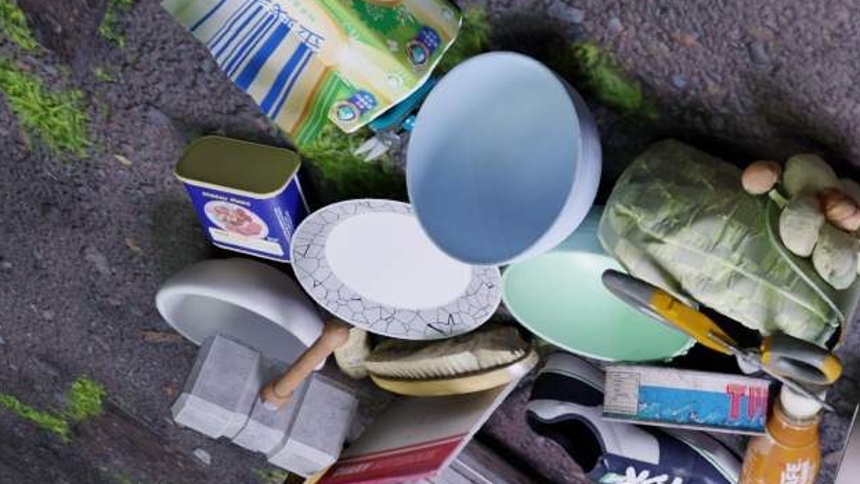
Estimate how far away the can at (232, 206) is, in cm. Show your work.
Edge pixels: (173, 167), (300, 167)
Real span ≈ 11.4 cm
Apparent span = 300 − 173 = 127 px
Focal length ≈ 1270 px
Depth = focal length × real span ÷ apparent span = 1270 × 11.4 ÷ 127 = 114.0 cm
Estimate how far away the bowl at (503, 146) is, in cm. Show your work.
Edge pixels: (503, 52), (503, 265)
Real span ≈ 15.1 cm
Apparent span = 265 − 52 = 213 px
Depth = focal length × real span ÷ apparent span = 1270 × 15.1 ÷ 213 = 90.0 cm
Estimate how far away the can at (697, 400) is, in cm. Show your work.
Edge pixels: (604, 389), (768, 407)
Real span ≈ 13.2 cm
Apparent span = √((768 − 604)² + (407 − 389)²) = 165 px
Depth = focal length × real span ÷ apparent span = 1270 × 13.2 ÷ 165 = 101.6 cm
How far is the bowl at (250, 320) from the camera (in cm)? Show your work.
Edge pixels: (162, 285), (322, 329)
Real span ≈ 16.5 cm
Apparent span = √((322 − 162)² + (329 − 285)²) = 166 px
Depth = focal length × real span ÷ apparent span = 1270 × 16.5 ÷ 166 = 126.2 cm
